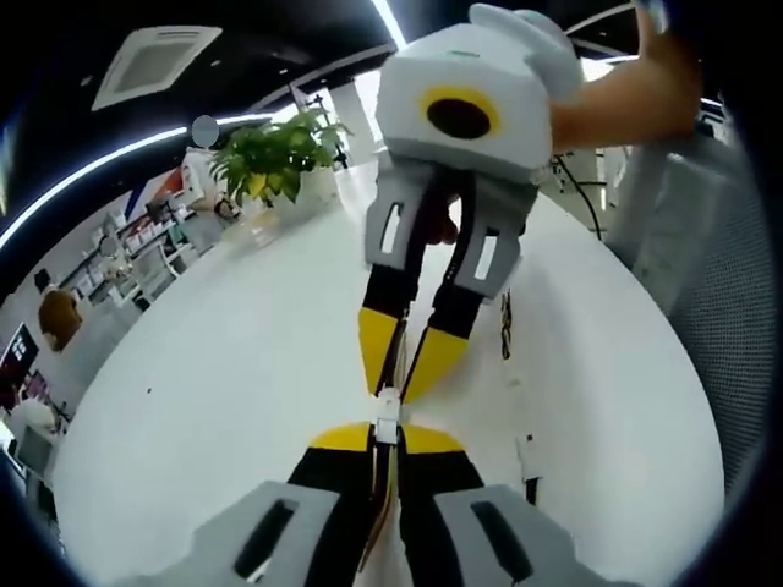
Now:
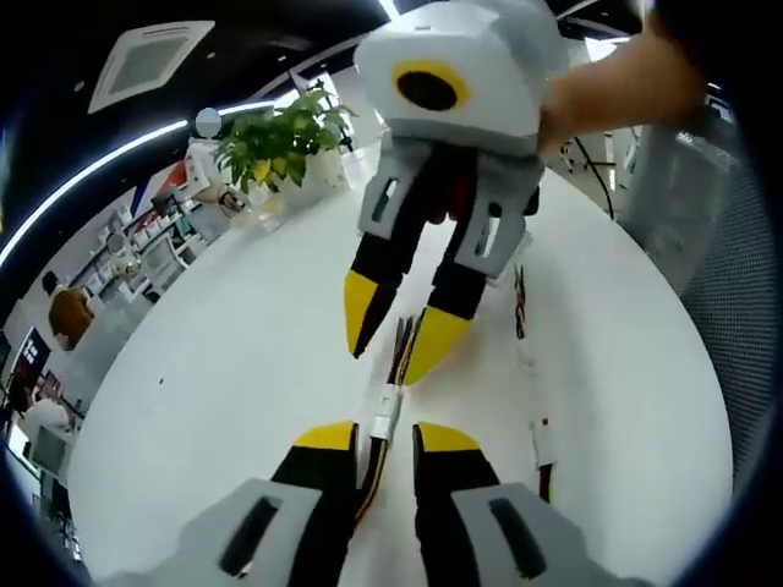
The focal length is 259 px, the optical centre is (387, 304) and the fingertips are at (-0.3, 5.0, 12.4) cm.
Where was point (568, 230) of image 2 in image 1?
[556, 250]
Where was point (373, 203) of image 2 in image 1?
[379, 230]
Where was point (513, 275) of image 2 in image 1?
[501, 295]
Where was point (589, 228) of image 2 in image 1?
[577, 248]
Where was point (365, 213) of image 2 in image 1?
[371, 240]
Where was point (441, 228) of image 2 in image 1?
[437, 248]
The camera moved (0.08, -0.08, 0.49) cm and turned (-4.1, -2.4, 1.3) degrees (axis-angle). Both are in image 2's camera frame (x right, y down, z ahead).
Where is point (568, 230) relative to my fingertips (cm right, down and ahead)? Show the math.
In image 1: (556, 250)
Lens distortion: too large to triangulate
Estimated depth ≈ 21.1 cm
Right of the camera ≈ 18.7 cm
Down from the camera ≈ -7.6 cm
From the fingertips = (right, down, depth) - fingertips = (18.7, -7.6, 21.1) - (-0.3, 5.0, 12.4) = (19.0, -12.6, 8.7) cm
If I closed now, would that point be between the fingertips? no
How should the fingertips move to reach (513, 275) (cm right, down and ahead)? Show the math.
In image 1: (501, 295)
Lens distortion: small
With the camera's turn undone = (501, 295) rotated by (4.1, 2.4, -1.3) degrees = (514, 273)
Disparity in y = 273 - 275 = -2 px, too small to triangulate
Estimated depth ≈ 19.3 cm
Right of the camera ≈ 10.3 cm
Down from the camera ≈ -2.3 cm
From the fingertips = (right, down, depth) - fingertips = (10.3, -2.3, 19.3) - (-0.3, 5.0, 12.4) = (10.6, -7.3, 6.9) cm
If I closed now, would that point be between the fingertips? no
